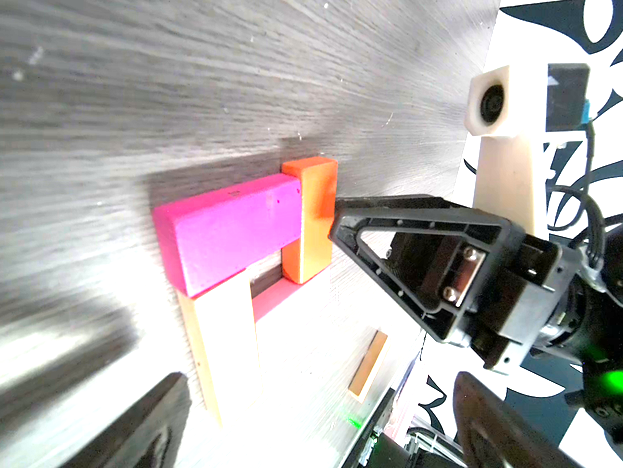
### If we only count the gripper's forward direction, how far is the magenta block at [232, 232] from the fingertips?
approx. 3.0 centimetres

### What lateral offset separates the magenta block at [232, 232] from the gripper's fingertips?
left: 3.1 centimetres

